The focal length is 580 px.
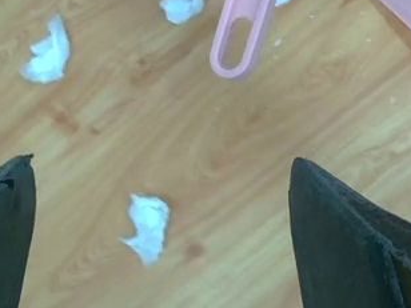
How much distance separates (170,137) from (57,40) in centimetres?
14.0

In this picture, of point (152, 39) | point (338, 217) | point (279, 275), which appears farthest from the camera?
point (152, 39)

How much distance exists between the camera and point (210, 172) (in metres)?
0.513

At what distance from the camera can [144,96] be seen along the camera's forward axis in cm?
52.9

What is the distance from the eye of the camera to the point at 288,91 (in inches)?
20.15

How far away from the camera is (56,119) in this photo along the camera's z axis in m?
0.538

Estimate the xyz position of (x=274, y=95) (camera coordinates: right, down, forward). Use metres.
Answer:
(0.060, -0.053, 0.513)

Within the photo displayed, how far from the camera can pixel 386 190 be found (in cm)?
49.2

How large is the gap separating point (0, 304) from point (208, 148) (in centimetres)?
40.4

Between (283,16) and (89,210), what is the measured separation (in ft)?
0.816

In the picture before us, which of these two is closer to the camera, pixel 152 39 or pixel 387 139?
pixel 387 139

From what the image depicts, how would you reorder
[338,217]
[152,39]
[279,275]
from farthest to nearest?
[152,39] > [279,275] > [338,217]

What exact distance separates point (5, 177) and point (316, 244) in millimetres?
66

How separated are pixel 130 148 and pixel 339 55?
0.204 metres

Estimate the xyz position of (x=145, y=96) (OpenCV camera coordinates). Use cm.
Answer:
(-5.6, -5.4, 52.9)

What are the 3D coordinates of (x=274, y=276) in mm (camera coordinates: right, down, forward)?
(56, 101, 496)

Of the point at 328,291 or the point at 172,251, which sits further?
the point at 172,251

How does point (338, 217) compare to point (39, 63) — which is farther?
point (39, 63)

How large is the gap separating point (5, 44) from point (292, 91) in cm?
28.3

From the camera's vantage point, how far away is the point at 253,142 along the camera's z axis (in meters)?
0.511

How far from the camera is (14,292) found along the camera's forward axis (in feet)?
0.402

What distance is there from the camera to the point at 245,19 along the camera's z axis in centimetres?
27.8

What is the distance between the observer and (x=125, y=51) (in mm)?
537
